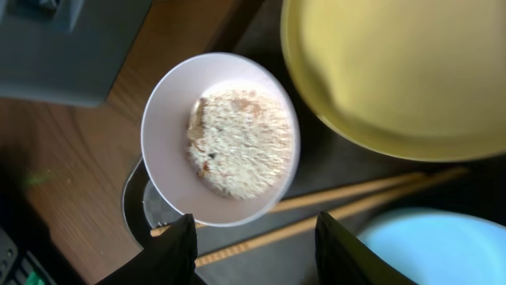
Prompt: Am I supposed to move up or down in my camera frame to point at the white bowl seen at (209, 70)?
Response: Looks like up.

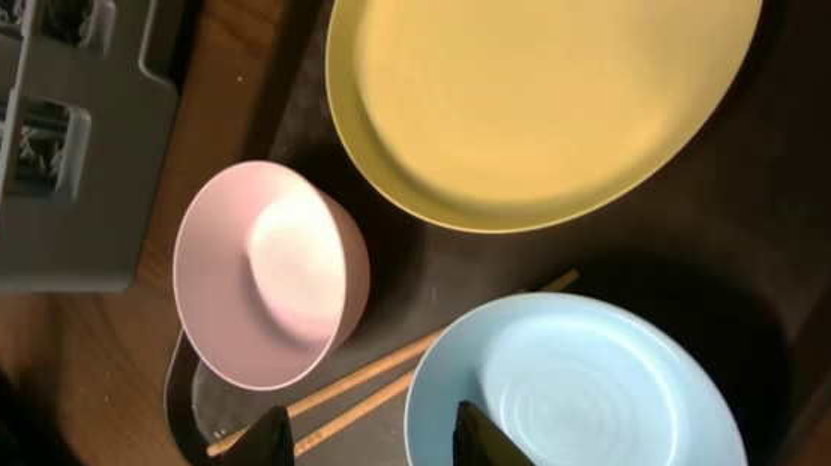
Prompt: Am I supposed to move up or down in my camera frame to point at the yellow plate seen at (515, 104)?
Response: Looks like up.

